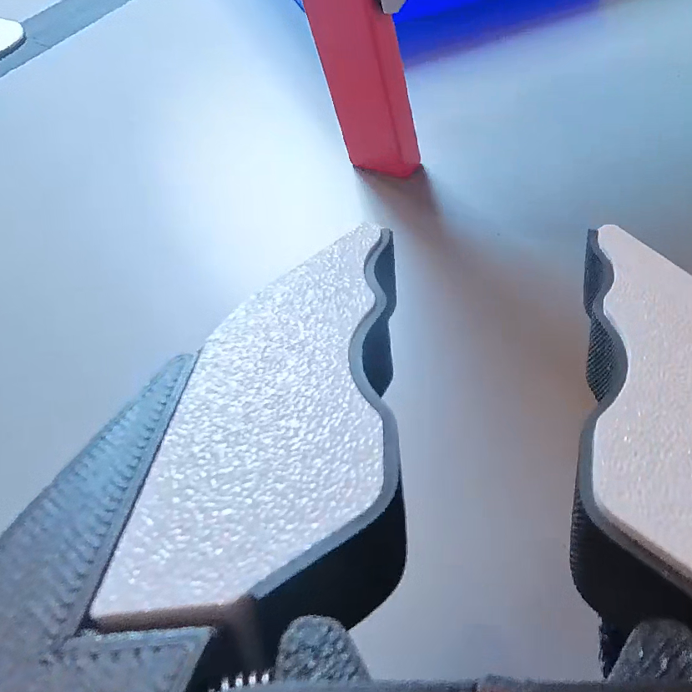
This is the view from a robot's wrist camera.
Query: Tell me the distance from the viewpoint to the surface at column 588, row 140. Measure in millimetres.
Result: 281
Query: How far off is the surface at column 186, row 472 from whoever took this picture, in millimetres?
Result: 83
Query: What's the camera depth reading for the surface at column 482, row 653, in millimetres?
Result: 167
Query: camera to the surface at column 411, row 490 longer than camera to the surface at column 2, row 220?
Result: No.
